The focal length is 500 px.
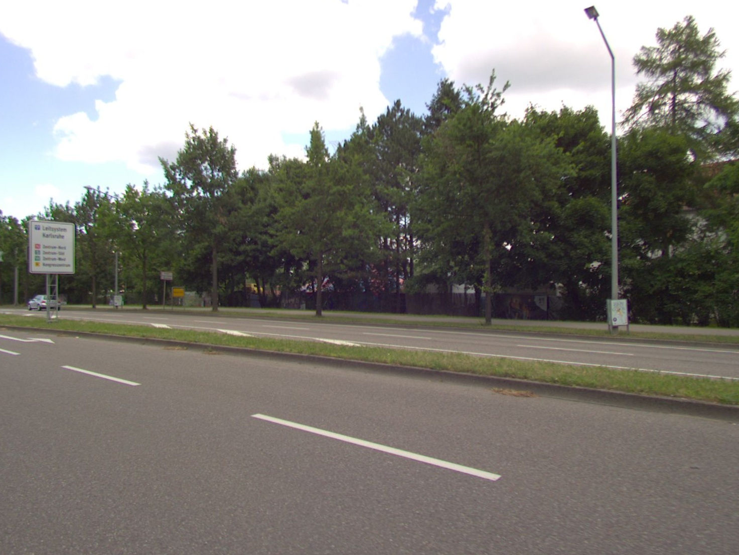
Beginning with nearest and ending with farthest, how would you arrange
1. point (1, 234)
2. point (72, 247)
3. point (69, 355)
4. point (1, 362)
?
point (1, 362) < point (69, 355) < point (72, 247) < point (1, 234)

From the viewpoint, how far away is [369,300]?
3957 cm

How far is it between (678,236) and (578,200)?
228 inches

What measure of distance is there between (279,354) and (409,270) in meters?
30.0

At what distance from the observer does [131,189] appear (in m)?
39.1

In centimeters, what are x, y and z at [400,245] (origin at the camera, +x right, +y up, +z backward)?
(216, 215, -3546)

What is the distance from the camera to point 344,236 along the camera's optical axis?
27.5 m

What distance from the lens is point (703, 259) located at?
23630 mm

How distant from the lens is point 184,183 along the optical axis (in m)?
31.8

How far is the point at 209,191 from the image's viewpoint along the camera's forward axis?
32.1m

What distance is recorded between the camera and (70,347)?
1318cm

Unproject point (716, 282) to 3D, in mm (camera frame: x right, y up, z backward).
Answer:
(15482, -223, -22936)

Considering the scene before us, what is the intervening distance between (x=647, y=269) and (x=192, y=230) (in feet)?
88.6

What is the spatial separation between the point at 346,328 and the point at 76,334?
1055 centimetres

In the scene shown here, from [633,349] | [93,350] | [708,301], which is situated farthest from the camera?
[708,301]

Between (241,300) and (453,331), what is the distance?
123 feet

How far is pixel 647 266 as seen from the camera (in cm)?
2498

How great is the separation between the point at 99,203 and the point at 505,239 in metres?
36.7

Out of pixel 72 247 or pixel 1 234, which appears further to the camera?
pixel 1 234

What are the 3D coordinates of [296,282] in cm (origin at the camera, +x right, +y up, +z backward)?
(-621, -41, -4227)

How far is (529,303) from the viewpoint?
32.2m

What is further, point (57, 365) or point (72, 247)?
point (72, 247)

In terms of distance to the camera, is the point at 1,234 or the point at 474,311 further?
the point at 1,234
